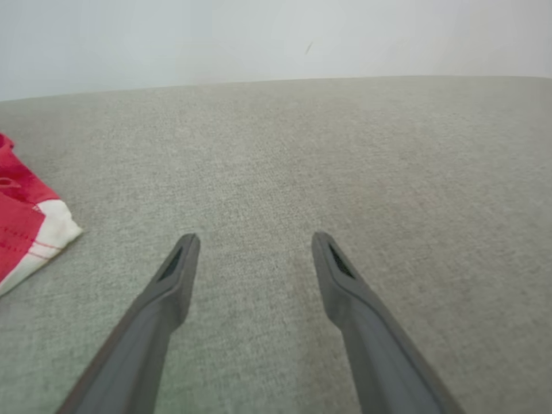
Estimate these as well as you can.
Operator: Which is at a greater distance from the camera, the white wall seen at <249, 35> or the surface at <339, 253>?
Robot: the white wall seen at <249, 35>
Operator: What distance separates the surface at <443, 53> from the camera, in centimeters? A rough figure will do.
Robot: 61cm
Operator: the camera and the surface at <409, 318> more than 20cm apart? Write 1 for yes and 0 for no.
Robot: 0
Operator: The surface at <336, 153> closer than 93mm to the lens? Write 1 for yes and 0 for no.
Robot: 0
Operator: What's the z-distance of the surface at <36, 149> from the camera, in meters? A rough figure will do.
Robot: 0.17m
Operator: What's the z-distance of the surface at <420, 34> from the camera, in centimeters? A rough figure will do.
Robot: 56cm
